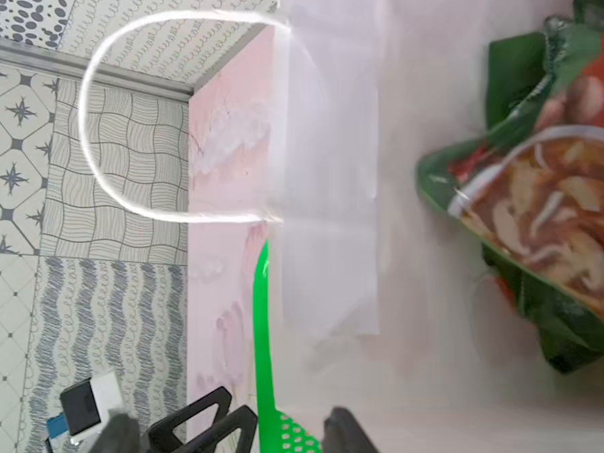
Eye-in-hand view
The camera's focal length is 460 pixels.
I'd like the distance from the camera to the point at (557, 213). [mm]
218
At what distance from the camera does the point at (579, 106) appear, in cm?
22.2
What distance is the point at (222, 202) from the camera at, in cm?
74.1
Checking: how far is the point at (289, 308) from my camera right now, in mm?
171
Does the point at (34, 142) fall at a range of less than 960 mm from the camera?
yes
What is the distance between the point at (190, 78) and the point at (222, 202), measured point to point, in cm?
30.1
